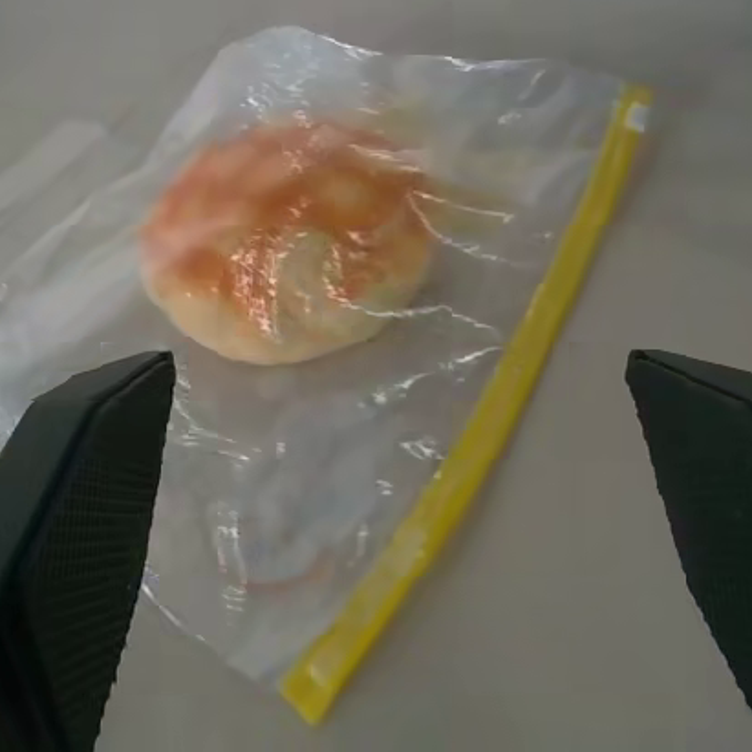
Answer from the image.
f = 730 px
> In standard image coordinates, where y grows downward, which of the bun or the yellow strip has the larger y value?
the yellow strip
> Suppose the image is rotated 180 degrees. Which of the bun or the yellow strip would end up nearer the top edge?
the yellow strip
